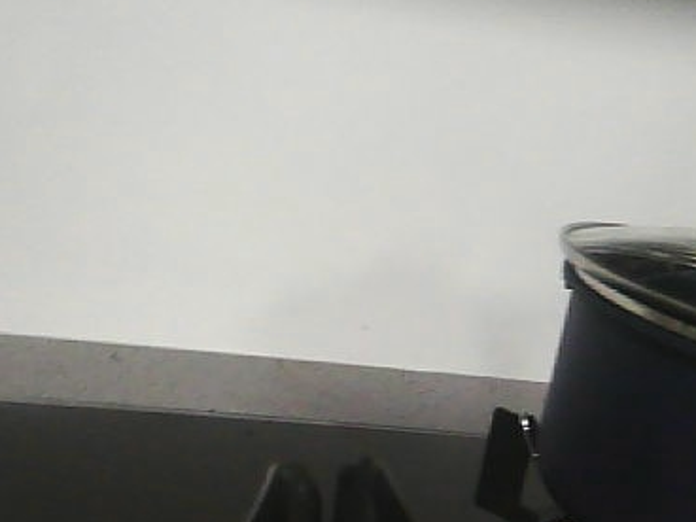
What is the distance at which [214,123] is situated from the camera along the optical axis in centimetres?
53.7

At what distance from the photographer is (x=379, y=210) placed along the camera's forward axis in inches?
22.47

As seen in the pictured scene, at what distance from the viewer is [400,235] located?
0.578 meters

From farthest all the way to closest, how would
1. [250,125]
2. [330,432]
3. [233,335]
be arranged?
[233,335], [250,125], [330,432]

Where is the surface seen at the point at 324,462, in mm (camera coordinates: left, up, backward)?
(12, -103, -475)

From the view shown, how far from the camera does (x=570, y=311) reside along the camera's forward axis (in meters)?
0.346

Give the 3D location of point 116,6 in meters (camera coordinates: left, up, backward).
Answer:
(0.126, 0.138, -0.507)

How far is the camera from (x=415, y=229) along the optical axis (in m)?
0.578

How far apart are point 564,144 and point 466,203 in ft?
0.229

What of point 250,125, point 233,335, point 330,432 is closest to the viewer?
point 330,432

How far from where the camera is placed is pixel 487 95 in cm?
56.0

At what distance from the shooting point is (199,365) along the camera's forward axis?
56.0 centimetres

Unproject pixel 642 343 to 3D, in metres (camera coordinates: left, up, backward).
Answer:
(-0.094, -0.026, -0.301)

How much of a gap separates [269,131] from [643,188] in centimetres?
24.0

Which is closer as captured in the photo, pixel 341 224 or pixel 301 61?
pixel 301 61

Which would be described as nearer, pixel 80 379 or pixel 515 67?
pixel 80 379

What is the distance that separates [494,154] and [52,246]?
0.888 ft

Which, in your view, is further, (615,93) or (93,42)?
(615,93)

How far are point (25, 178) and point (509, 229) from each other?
0.960 ft

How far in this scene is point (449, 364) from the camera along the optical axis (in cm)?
61.1

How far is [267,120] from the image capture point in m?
0.542

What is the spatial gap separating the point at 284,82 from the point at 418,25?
0.084 meters

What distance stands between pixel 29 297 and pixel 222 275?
114 mm
